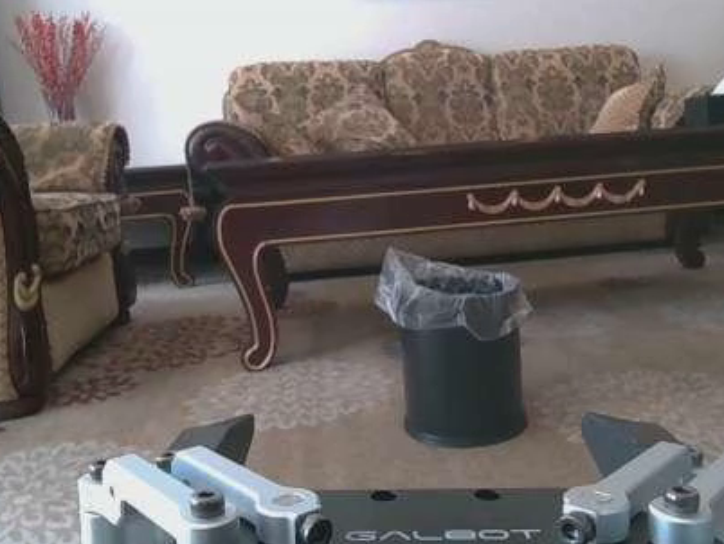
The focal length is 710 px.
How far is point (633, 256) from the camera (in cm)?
292.2
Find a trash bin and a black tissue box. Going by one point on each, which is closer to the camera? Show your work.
Trash bin: at (458, 317), depth ≈ 118.0 cm
Black tissue box: at (710, 110), depth ≈ 196.5 cm
Depths: 118.0 < 196.5
Answer: trash bin
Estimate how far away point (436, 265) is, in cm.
136.4
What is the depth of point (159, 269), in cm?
347.6
